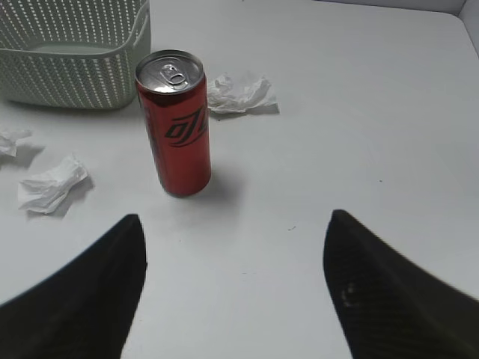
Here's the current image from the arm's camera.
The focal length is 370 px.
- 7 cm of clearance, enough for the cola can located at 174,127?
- Yes
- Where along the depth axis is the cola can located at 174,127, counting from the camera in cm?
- It's about 30 cm away.
